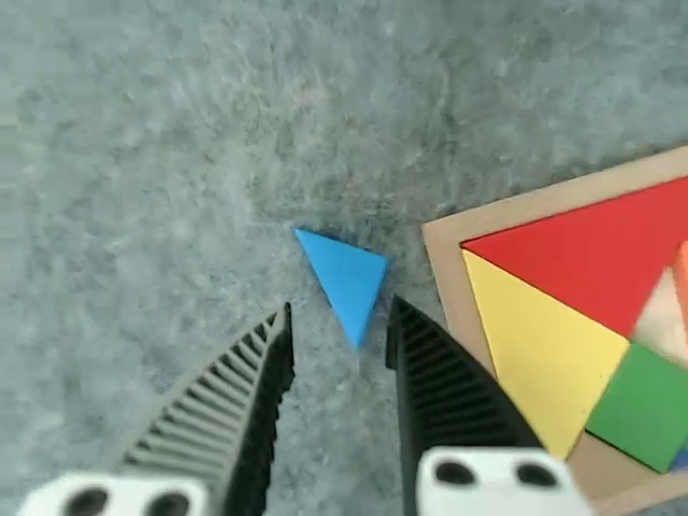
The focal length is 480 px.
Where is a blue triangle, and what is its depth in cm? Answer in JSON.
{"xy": [347, 277], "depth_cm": 16.8}
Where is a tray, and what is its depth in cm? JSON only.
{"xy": [444, 272], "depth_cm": 16.9}
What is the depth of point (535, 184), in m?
0.180
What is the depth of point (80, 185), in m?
0.171
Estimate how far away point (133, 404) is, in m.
0.171
